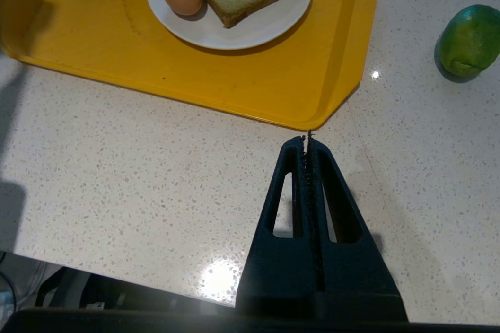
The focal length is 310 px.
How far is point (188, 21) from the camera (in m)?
0.347
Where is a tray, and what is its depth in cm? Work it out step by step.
Location: (91, 35)
Edges: (21, 61), (364, 61)
Size in pixels = 364 - 21 = 343 px
True size ≈ 36.9 cm
Distance from the camera = focal length · true size / size in pixels = 310 · 36.9 / 343 = 33.3 cm
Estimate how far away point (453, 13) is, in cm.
37.4
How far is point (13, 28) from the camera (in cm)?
34.9
